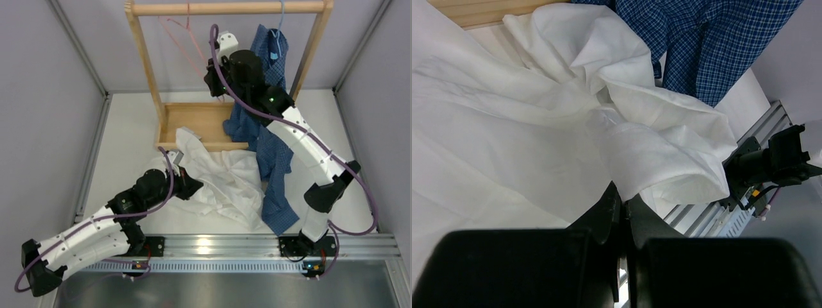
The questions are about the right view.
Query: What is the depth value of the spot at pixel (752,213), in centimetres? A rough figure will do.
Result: It's 51 centimetres away.
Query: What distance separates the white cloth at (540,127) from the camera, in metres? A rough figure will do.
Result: Depth: 0.28 metres.
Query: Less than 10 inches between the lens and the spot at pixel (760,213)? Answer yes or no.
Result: no
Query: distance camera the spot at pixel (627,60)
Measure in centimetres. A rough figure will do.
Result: Its depth is about 32 centimetres.
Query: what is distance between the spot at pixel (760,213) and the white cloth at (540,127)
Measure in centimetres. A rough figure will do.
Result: Around 47 centimetres.
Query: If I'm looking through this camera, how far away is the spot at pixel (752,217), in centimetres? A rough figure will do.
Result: Around 50 centimetres.
